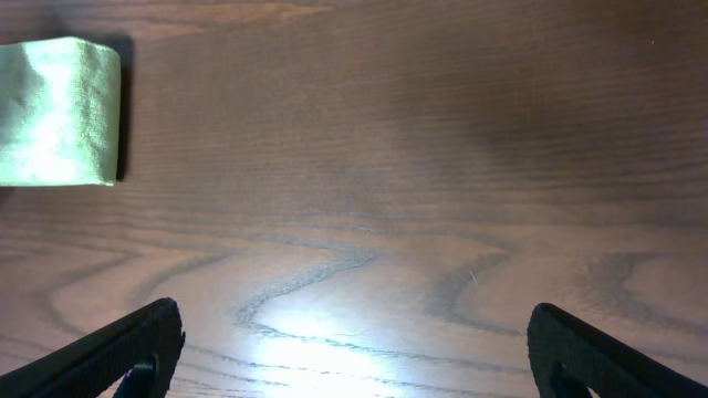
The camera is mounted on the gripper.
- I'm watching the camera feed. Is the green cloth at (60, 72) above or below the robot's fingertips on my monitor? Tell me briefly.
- The green cloth at (60, 72) appears above the robot's fingertips in the picture.
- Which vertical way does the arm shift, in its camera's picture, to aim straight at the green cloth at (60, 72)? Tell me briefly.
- Up, in the image.
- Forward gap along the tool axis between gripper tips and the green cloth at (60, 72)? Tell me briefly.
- Roughly 0.207m ahead of the tips.
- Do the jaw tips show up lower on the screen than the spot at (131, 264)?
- Yes.
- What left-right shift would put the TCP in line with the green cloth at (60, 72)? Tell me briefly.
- About 0.219m to the left, I think.
